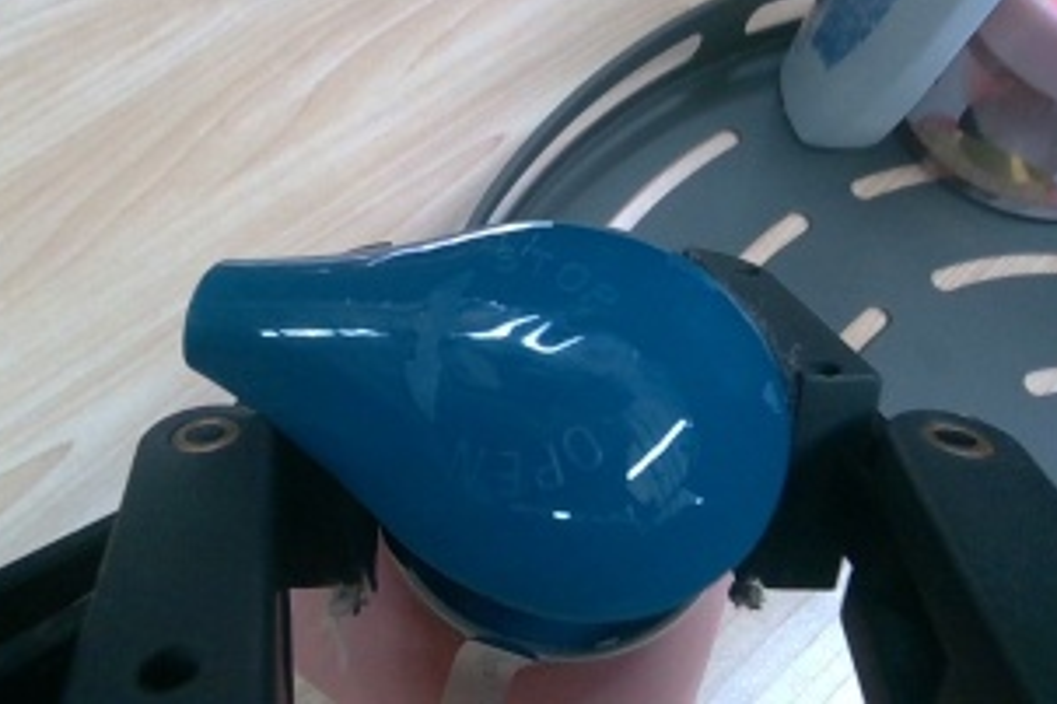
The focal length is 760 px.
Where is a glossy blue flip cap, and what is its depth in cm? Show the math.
Position in the image: (519, 373)
Edges: (379, 521), (636, 238)
Size in pixels = sqrt((636 - 379)**2 + (521 - 238)**2) = 382 px
Actual size ~ 3.8 cm
Distance from the camera = focal length * actual size / size in pixels = 760 * 3.8 / 382 = 7.6 cm
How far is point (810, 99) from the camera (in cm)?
26.2
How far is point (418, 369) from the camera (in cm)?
7.1
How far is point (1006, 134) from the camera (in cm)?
23.7
